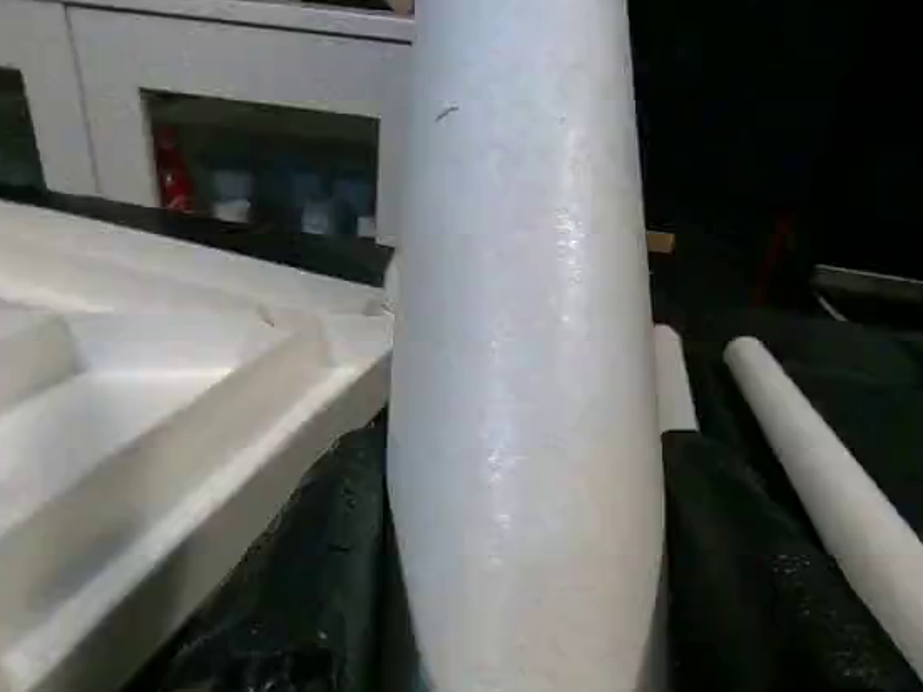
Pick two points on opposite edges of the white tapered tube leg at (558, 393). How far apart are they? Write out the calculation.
Real span: about 3.7 cm
Opposite edges: (394, 396), (653, 392)
Apparent span = sqrt((653 - 394)^2 + (396 - 392)^2) = 259 px
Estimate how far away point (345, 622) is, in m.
0.070
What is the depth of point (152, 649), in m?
0.199
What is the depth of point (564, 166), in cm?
9.5
